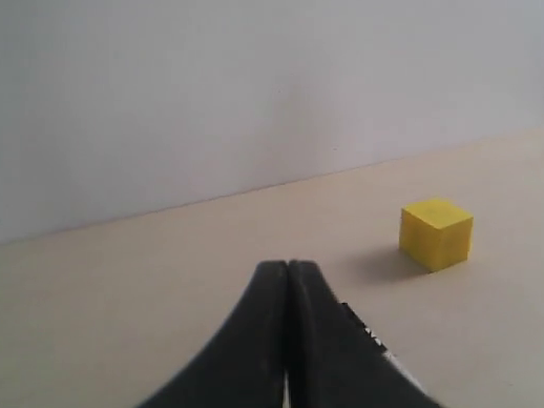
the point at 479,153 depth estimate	37 in
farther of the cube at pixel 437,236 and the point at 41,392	The cube at pixel 437,236
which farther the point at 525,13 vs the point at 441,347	The point at 525,13
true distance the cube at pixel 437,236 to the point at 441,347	5 in
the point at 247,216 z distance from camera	29 in
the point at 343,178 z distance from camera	34 in
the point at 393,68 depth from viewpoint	32 in
